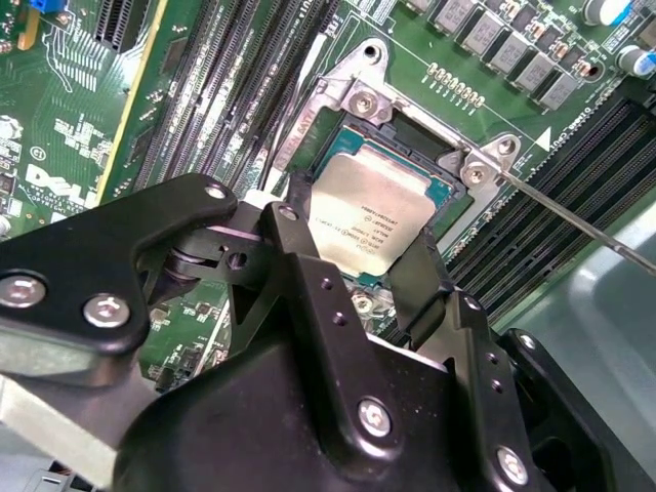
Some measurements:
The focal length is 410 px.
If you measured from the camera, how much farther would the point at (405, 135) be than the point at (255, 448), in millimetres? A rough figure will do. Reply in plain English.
Just about 81 mm.
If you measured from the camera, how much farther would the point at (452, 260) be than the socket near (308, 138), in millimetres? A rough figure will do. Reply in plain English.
Just about 29 mm.
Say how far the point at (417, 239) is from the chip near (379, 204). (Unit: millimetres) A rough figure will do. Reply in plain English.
Around 20 mm.
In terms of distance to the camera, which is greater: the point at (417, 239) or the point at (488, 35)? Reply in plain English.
The point at (417, 239) lies farther out.
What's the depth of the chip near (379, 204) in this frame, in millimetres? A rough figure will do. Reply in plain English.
It's roughly 141 mm from the lens.
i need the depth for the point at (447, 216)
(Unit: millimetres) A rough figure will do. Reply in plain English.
Roughly 153 mm from the viewpoint.
